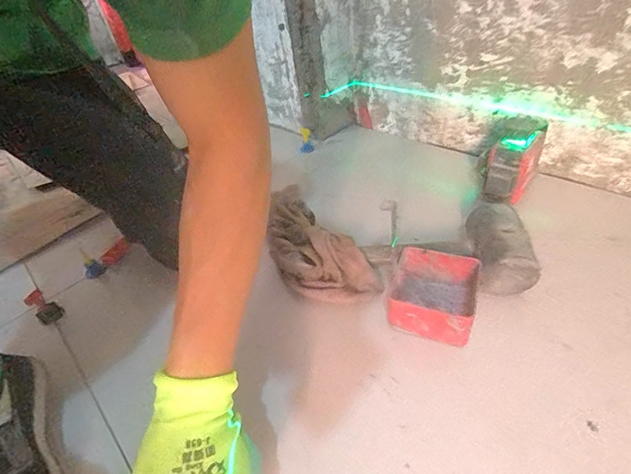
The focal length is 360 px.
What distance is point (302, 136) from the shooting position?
2.787ft

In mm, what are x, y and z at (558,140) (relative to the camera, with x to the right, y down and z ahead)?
(438, -173, 641)

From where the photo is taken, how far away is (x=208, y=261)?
0.914 ft

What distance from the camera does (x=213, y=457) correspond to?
260 mm

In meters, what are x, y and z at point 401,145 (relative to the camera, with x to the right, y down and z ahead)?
(0.208, -0.221, 0.861)

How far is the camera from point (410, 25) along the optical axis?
675 mm

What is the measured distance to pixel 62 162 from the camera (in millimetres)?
407

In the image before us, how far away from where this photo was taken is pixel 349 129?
3.019 ft

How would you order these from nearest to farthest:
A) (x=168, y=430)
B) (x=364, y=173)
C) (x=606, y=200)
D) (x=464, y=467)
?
(x=168, y=430) → (x=464, y=467) → (x=606, y=200) → (x=364, y=173)

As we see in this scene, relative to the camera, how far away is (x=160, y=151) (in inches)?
18.50

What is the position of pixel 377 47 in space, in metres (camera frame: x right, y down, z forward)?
(0.130, -0.395, 0.744)

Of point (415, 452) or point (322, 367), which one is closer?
point (415, 452)

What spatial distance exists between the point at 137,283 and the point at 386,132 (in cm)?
65.2

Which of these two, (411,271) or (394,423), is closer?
(394,423)

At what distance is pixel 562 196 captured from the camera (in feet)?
2.174

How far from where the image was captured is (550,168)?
0.667 meters

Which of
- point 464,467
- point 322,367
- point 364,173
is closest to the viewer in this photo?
point 464,467

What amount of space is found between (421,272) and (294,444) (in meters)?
0.276

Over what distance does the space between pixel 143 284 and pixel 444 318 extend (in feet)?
1.747

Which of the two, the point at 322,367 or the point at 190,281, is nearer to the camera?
the point at 190,281

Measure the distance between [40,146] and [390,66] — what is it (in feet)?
2.144

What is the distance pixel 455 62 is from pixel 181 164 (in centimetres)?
53.3

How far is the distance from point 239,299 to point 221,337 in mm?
34
